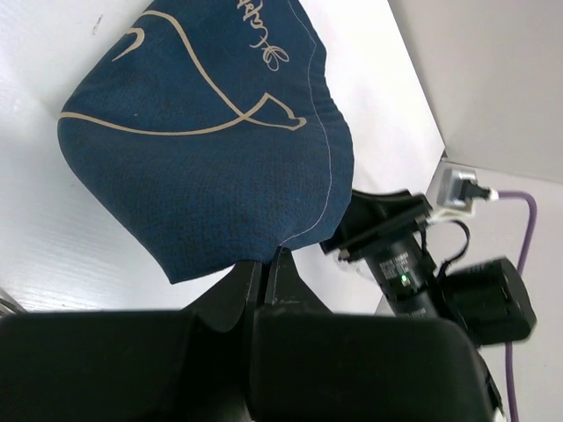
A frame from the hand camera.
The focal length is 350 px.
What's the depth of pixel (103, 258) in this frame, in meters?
about 0.302 m
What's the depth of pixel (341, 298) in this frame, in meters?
about 0.649 m
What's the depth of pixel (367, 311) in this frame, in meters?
about 0.751 m
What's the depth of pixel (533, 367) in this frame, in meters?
about 0.652 m
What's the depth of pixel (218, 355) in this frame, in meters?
about 0.051 m
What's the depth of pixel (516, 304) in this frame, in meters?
about 0.289 m
